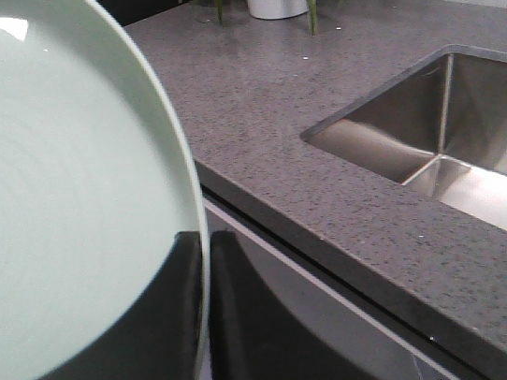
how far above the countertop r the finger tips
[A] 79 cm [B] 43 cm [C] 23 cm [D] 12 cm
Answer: C
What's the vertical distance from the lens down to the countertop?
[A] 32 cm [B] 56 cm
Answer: A
